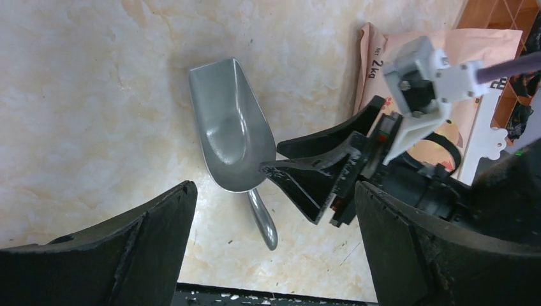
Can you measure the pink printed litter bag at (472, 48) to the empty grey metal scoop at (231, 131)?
approx. 341 mm
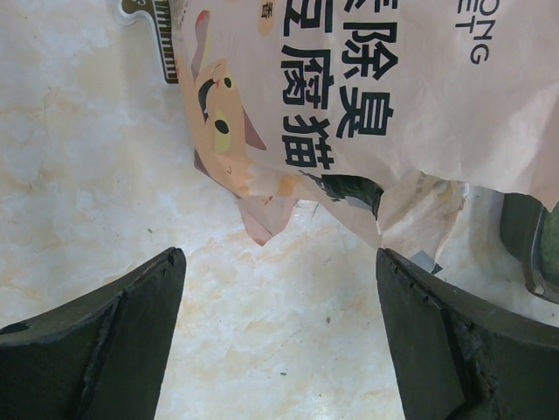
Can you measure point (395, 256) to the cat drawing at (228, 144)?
approx. 121 mm
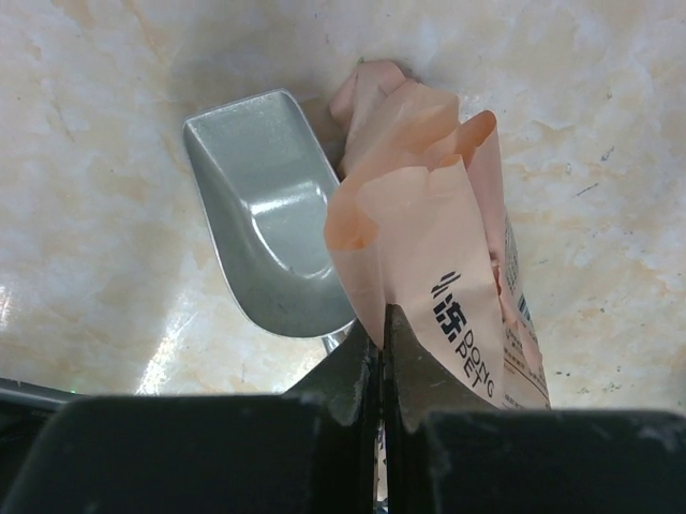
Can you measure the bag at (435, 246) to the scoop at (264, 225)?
approx. 150 mm
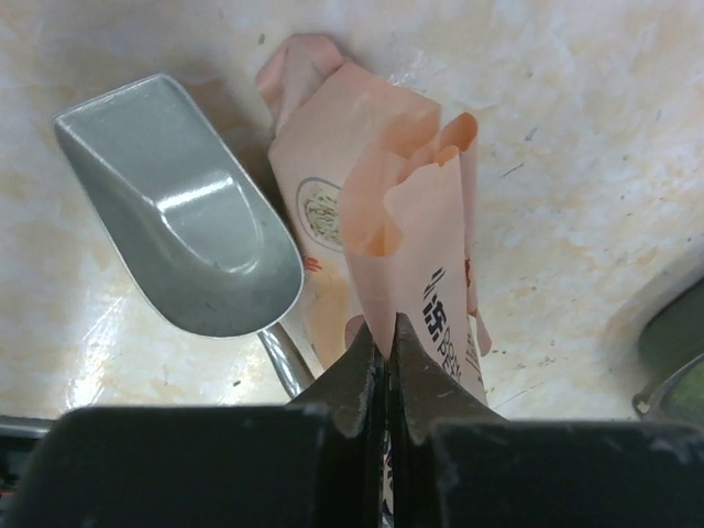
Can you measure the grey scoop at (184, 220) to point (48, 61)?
approx. 91 mm
